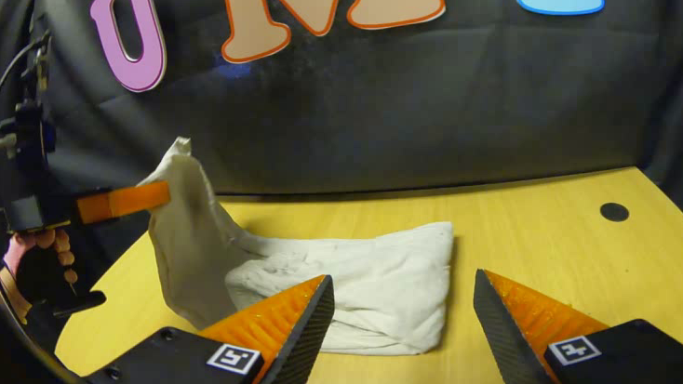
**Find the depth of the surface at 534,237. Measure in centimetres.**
Roughly 36.4 centimetres from the viewpoint.

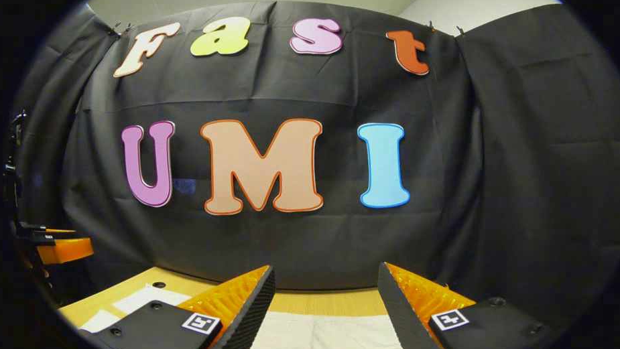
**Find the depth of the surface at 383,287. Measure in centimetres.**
Roughly 12.6 centimetres from the viewpoint.

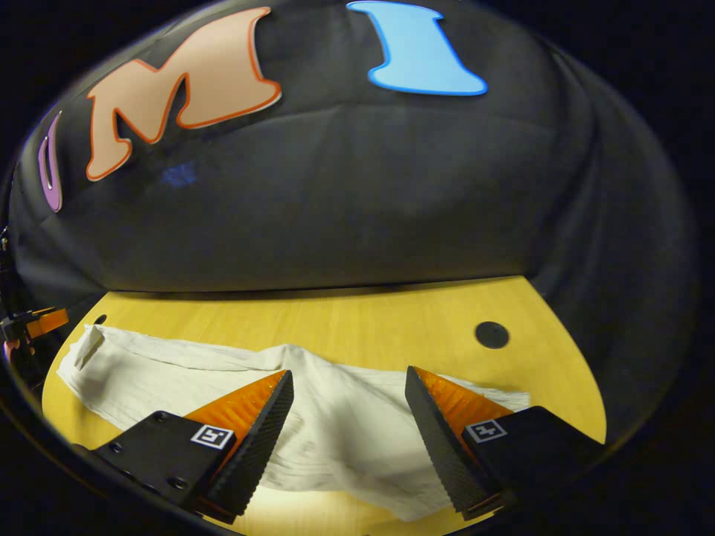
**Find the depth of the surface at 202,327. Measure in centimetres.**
Roughly 33.5 centimetres from the viewpoint.

